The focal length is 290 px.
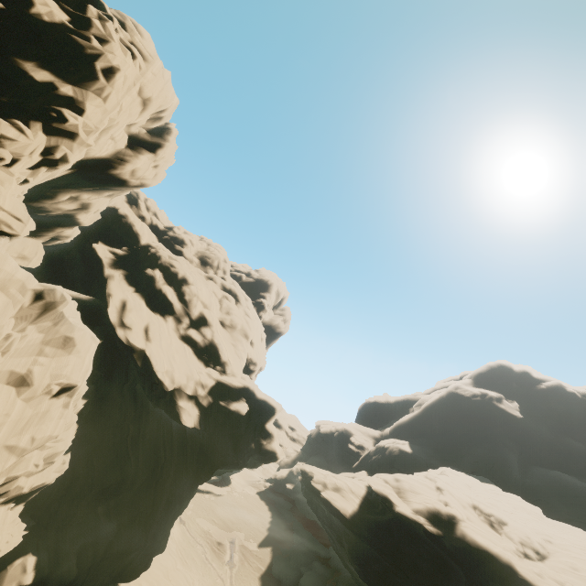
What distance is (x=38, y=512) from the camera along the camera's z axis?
18594mm

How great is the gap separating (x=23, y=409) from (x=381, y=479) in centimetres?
3475

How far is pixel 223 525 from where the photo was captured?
47.3 metres

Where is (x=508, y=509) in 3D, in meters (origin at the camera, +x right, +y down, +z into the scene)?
(26.17, 26.28, 35.56)

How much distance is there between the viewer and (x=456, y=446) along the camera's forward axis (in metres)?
58.1

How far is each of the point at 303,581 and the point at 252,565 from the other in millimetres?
7840

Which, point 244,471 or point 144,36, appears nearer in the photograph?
point 144,36

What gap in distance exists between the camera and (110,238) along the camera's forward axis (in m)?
38.2

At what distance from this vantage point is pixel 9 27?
548 inches

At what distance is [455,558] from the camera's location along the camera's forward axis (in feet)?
86.8

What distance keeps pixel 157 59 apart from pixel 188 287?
2193cm

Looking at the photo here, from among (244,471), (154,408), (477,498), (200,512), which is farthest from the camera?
(244,471)

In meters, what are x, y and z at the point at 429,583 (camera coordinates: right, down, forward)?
(12.50, 26.54, 26.75)

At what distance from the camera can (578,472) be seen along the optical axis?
54.0 metres

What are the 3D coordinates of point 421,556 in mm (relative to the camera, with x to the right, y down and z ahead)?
(12342, 25255, 28109)

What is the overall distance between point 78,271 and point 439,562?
47.6 metres

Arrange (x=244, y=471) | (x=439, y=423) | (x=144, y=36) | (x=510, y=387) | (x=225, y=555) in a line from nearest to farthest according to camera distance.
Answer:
1. (x=144, y=36)
2. (x=225, y=555)
3. (x=439, y=423)
4. (x=510, y=387)
5. (x=244, y=471)

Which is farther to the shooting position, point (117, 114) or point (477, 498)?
point (477, 498)

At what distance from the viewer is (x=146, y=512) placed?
75.9 feet

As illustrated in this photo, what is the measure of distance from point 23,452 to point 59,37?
22.4 meters

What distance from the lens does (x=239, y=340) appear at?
121ft

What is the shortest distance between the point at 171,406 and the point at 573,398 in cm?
8281

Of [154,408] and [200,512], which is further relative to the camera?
[200,512]
